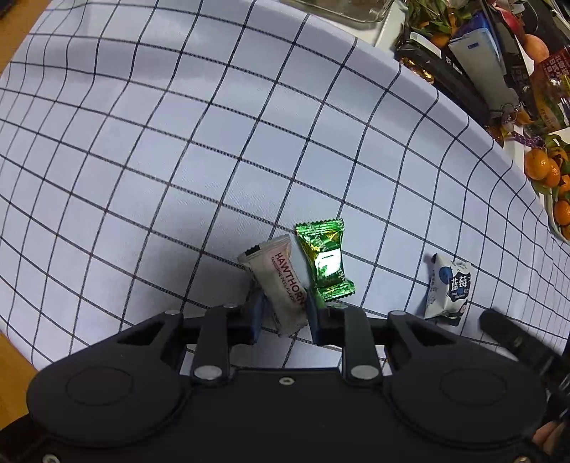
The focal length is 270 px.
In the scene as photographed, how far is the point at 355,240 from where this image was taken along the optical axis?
0.624 ft

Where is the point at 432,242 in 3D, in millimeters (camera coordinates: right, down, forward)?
(123, 9, 203)

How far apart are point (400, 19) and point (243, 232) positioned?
0.900 feet

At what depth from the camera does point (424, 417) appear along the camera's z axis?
0.040 meters

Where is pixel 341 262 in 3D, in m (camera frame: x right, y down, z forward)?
(0.035, 0.020, 0.174)

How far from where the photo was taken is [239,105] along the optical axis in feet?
0.598

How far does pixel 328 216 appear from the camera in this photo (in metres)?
0.188

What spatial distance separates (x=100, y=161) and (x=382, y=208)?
22.2cm

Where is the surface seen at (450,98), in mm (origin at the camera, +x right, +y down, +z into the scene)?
(163, -135, 207)

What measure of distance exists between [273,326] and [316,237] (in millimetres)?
68

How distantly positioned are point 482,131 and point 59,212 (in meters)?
0.371

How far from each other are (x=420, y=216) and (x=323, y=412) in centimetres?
19.3

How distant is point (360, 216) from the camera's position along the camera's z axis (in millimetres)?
193

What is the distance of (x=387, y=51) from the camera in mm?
194

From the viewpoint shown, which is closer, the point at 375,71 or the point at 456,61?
the point at 375,71

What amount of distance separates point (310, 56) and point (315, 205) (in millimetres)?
114

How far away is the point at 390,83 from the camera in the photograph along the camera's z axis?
17.2cm

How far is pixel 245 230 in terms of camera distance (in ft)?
0.581

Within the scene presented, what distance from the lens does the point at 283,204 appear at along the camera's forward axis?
183 millimetres

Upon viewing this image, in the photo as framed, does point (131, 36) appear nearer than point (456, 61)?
Yes
